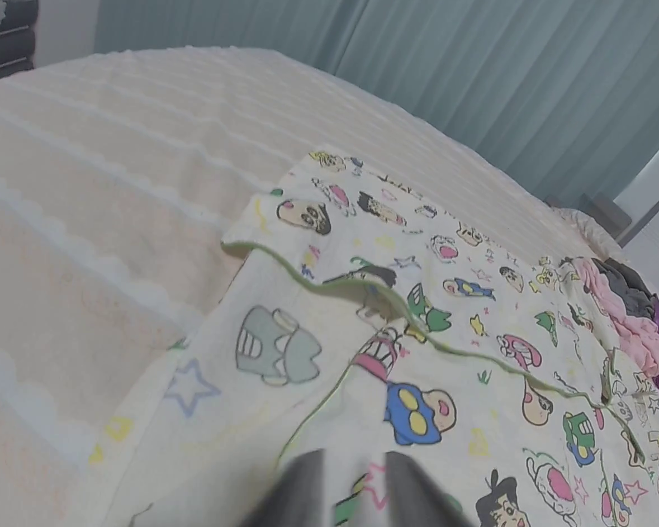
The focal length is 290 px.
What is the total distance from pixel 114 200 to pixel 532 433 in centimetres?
33.6

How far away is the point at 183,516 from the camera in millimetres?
73

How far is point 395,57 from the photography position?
121.6cm

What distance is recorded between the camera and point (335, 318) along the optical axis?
0.558 ft

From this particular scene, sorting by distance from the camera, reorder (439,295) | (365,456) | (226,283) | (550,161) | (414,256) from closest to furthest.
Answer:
(365,456)
(226,283)
(439,295)
(414,256)
(550,161)

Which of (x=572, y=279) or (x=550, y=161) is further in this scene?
(x=550, y=161)

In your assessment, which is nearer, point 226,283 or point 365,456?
point 365,456

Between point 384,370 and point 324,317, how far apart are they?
46mm

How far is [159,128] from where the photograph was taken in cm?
27.1

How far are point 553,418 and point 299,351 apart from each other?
20.5cm

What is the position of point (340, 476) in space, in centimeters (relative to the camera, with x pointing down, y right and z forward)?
(8.7, 0.3, 9.9)

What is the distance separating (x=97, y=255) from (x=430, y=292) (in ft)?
0.756

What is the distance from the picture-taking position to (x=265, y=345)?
13.9cm

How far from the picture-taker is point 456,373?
16.8 cm

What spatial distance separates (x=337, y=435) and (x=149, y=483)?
80mm

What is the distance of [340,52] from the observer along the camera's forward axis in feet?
4.101

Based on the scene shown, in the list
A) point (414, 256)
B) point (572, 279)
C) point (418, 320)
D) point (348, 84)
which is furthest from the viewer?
point (348, 84)

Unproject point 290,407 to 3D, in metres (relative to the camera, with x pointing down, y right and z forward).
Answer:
(0.064, -0.019, 0.120)

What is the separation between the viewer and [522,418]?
0.160 m

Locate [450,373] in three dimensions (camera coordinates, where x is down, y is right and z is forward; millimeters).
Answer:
(69, 77, 167)

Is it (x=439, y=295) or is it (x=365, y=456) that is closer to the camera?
(x=365, y=456)

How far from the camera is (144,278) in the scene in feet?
0.472

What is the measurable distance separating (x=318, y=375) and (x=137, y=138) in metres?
0.273
